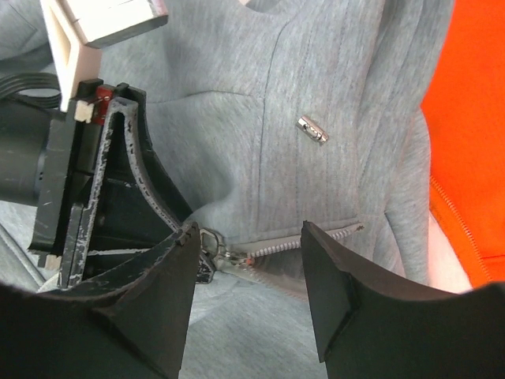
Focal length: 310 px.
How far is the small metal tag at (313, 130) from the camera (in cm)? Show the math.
Real size ≈ 2.3 cm
Edges: (299, 118), (325, 141)
Size in pixels = √((325 - 299)² + (141 - 118)²) = 35 px
Depth = focal length × real size / size in pixels = 310 × 2.3 / 35 = 20.4 cm
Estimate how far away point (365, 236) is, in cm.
20.0
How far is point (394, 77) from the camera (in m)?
0.213
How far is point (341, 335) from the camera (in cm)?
8.3
